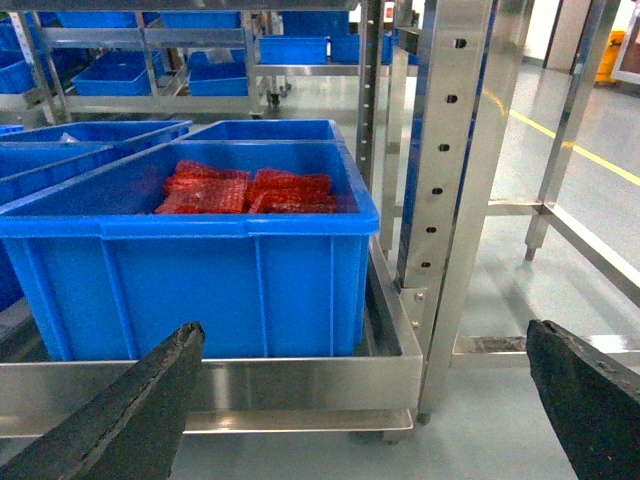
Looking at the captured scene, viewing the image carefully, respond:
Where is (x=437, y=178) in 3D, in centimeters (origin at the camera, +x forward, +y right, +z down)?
(44.2, 12.2, -7.6)

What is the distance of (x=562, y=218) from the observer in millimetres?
1093

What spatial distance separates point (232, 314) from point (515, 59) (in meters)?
0.39

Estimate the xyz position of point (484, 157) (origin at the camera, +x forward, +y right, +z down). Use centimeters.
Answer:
(47.0, 18.4, -10.6)

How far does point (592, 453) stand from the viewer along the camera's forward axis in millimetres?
81

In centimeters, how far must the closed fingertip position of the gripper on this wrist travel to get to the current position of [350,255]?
26.3

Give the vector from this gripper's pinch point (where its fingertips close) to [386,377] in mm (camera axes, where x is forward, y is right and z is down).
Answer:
(310, 52, 110)

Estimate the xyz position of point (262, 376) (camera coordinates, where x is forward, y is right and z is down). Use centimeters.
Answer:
(40.3, -6.4, 12.9)

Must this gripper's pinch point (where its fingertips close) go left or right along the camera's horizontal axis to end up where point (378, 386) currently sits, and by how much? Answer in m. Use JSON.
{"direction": "right", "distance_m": 0.044}

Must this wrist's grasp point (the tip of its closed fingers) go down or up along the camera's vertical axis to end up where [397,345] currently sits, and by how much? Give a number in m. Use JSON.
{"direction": "down", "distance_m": 0.082}

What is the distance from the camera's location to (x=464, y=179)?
482 mm

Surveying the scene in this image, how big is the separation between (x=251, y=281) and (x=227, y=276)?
0.02m

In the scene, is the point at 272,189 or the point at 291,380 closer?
the point at 291,380

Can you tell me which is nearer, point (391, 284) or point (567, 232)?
point (391, 284)

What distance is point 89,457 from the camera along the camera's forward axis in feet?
0.20

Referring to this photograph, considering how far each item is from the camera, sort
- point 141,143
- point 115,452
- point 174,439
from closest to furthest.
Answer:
1. point 115,452
2. point 174,439
3. point 141,143

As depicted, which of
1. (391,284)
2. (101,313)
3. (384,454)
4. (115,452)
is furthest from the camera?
(384,454)

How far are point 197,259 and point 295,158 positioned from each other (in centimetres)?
47.3

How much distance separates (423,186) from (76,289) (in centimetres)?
36.2

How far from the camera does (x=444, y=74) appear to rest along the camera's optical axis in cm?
38.5

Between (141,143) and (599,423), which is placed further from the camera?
(141,143)

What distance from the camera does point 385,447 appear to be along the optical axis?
705mm

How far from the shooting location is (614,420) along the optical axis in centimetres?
7.5

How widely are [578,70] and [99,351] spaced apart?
45.23 inches

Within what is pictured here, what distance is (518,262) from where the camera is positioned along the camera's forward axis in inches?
48.94

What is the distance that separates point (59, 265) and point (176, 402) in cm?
34.3

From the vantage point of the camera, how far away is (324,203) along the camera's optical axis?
701mm
